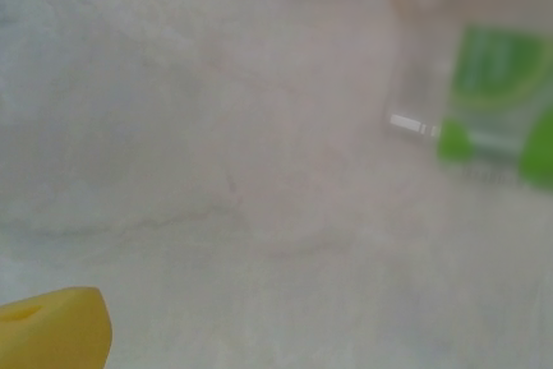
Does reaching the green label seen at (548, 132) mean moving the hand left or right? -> right
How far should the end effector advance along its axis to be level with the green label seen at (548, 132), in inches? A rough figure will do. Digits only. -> 4
